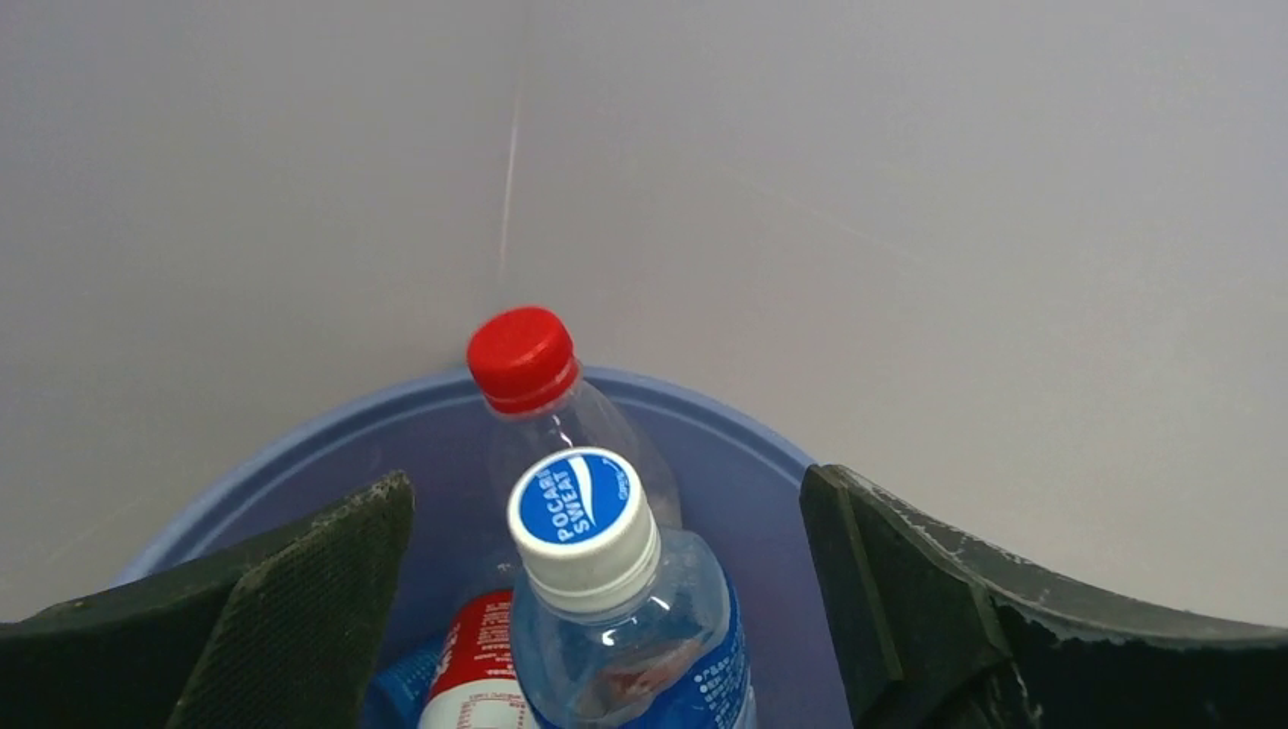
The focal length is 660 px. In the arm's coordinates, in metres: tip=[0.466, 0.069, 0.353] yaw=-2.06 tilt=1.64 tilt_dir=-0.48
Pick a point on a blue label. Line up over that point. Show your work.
Blue label: pixel (710, 687)
Going straight down, the gripper lands at: (619, 476)
Gap right in the image ~ 0.033 m
Gap up in the image ~ -0.026 m
Image right, in the arm's axes = (cos(yaw), sin(yaw)) = (cos(-2.06), sin(-2.06)) = (-0.470, -0.883)
Image up, in the arm's axes = (-sin(yaw), cos(yaw)) = (0.883, -0.470)
Move = gap right * image right + gap up * image up = 0.033 * (-0.470, -0.883) + (-0.026) * (0.883, -0.470) = (-0.038, -0.017) m
Goal = tip + move = (0.466, 0.069) + (-0.038, -0.017) = (0.428, 0.052) m
Distance to move = sqrt((-0.038)**2 + (-0.017)**2) = 0.042 m
Lined up to begin with (within 0.02 m)? 0.042 >= 0.02, so no
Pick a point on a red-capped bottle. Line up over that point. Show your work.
Red-capped bottle: pixel (520, 360)
Going straight down, the gripper lands at: (619, 476)
Gap right in the image ~ -0.028 m
Gap up in the image ~ 0.045 m
Image right, in the arm's axes = (cos(yaw), sin(yaw)) = (cos(-2.06), sin(-2.06)) = (-0.470, -0.883)
Image up, in the arm's axes = (-sin(yaw), cos(yaw)) = (0.883, -0.470)
Move = gap right * image right + gap up * image up = -0.028 * (-0.470, -0.883) + 0.045 * (0.883, -0.470) = (0.053, 0.004) m
Goal = tip + move = (0.466, 0.069) + (0.053, 0.004) = (0.519, 0.073) m
Distance to move = sqrt(0.053**2 + 0.004**2) = 0.053 m
Lined up to begin with (within 0.02 m)? 0.053 >= 0.02, so no
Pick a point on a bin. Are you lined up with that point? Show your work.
Bin: pixel (729, 419)
Going straight down, the gripper lands at: (619, 476)
Gap right in the image ~ 0.051 m
Gap up in the image ~ 0.076 m
Image right, in the arm's axes = (cos(yaw), sin(yaw)) = (cos(-2.06), sin(-2.06)) = (-0.470, -0.883)
Image up, in the arm's axes = (-sin(yaw), cos(yaw)) = (0.883, -0.470)
Move = gap right * image right + gap up * image up = 0.051 * (-0.470, -0.883) + 0.076 * (0.883, -0.470) = (0.043, -0.081) m
Goal = tip + move = (0.466, 0.069) + (0.043, -0.081) = (0.509, -0.012) m
Distance to move = sqrt(0.043**2 + (-0.081)**2) = 0.092 m
Lined up (within 0.02 m)? 0.092 >= 0.02, so no
